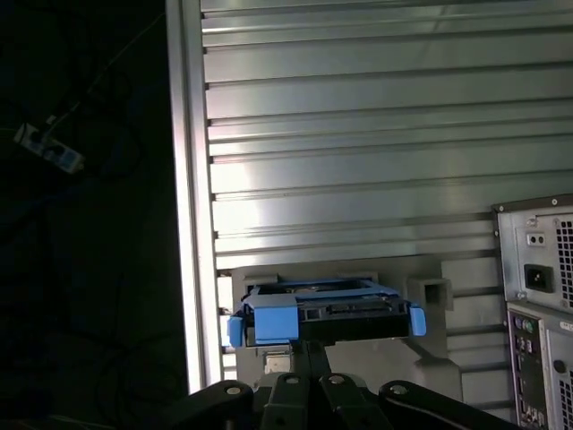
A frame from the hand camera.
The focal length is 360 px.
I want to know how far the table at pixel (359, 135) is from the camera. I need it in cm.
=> Somewhere near 37.8 centimeters.
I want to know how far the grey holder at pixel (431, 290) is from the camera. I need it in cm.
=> 34.3 centimeters.
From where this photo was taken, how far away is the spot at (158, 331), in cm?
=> About 117.1 centimeters from the camera.
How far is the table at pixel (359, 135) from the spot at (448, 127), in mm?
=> About 97 millimeters.
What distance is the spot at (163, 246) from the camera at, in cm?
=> About 118.5 centimeters.
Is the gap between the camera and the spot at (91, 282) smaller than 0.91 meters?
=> no
